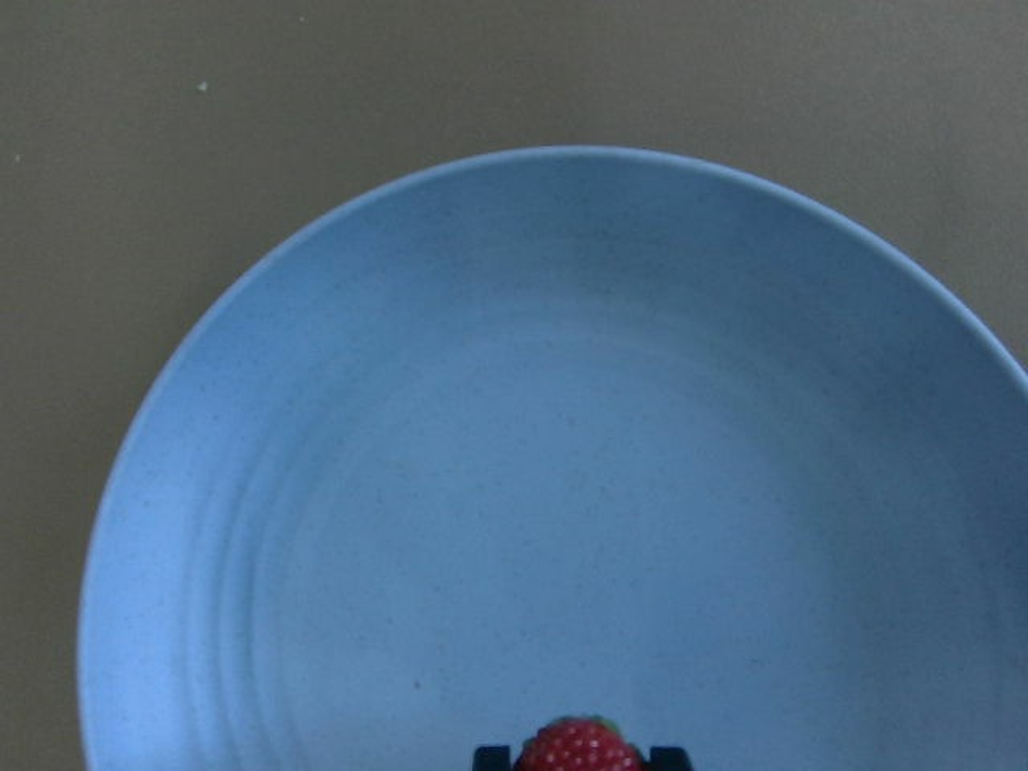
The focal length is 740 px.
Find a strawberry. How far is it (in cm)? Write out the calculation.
Pixel: (572, 742)
Endpoints: (526, 744), (628, 744)
Size in the image = 628 − 526 = 102 px
Physical size ≈ 1.9 cm
Distance from the camera = focal length × physical size / size in the image = 740 × 1.9 / 102 = 13.8 cm
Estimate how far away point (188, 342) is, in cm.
17.6
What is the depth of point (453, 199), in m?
0.170
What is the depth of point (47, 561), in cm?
21.3
